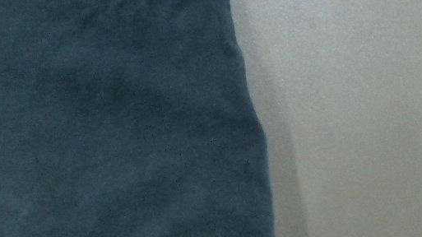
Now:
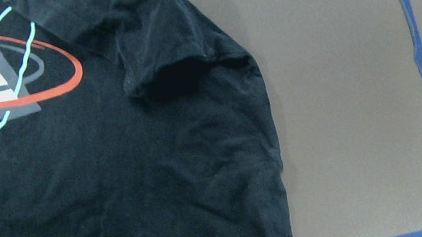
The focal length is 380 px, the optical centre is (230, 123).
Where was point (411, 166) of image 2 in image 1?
out of view
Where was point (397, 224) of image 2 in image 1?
out of view
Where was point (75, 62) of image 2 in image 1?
out of view
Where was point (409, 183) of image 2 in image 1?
out of view
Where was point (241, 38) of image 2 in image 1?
out of view
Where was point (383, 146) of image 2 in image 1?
out of view
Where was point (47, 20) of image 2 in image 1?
out of view
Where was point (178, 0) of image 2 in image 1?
out of view
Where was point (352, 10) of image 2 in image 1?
out of view
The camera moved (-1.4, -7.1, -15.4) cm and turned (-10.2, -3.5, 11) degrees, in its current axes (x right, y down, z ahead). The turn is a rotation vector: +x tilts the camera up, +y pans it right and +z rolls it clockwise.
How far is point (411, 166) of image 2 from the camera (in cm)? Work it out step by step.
Same point in image 1: out of view, so can't triangulate
Depth by eye ~ 31.3 cm
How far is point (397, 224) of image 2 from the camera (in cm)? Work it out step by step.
Same point in image 1: out of view, so can't triangulate
Depth by eye ~ 31.6 cm
